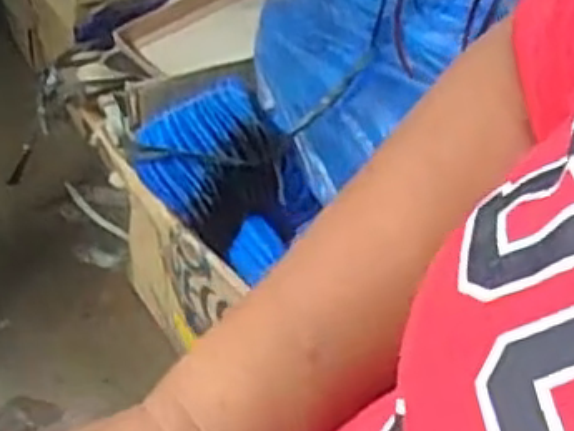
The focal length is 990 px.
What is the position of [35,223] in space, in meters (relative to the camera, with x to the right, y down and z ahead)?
(-0.286, 0.009, 1.121)

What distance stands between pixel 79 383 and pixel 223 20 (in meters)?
0.432

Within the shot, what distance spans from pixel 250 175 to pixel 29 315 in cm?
33.4

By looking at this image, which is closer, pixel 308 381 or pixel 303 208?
pixel 308 381

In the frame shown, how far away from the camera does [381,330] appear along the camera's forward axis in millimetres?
319

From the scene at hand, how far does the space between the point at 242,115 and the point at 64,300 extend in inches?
11.96

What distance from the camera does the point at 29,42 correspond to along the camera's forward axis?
129.7cm

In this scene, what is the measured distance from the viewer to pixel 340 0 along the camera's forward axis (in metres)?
0.779

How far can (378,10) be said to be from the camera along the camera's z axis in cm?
73.2

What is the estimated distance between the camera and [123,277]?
1.056m

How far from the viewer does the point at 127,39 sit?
3.526 ft

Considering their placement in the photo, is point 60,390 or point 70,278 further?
point 70,278

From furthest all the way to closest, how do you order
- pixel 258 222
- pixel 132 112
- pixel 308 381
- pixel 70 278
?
1. pixel 70 278
2. pixel 132 112
3. pixel 258 222
4. pixel 308 381

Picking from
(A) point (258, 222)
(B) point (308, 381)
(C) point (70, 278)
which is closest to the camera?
(B) point (308, 381)

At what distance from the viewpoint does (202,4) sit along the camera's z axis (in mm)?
1098

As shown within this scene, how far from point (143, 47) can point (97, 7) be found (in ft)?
0.228

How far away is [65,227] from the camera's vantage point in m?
1.118

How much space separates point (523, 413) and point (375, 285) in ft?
0.483

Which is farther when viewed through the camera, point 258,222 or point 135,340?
point 135,340

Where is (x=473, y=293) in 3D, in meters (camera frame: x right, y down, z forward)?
(0.038, 0.016, 0.204)

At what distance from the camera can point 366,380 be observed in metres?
0.317

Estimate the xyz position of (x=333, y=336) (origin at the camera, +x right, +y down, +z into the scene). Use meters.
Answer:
(0.015, 0.039, 0.318)

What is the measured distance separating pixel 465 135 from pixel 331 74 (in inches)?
17.75
